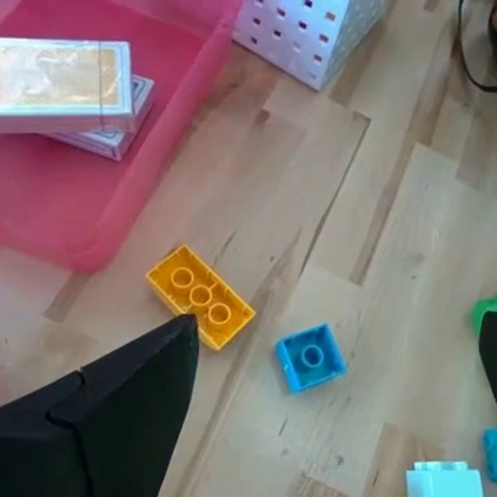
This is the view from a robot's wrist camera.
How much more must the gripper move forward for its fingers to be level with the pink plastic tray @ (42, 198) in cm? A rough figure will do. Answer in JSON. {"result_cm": 19}
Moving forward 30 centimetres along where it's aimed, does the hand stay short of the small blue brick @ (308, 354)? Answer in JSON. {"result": false}
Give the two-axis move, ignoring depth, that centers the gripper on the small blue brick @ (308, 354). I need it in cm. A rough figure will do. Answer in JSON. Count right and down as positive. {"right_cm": -1, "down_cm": 10}
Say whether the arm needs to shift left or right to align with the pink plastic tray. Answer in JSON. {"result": "left"}
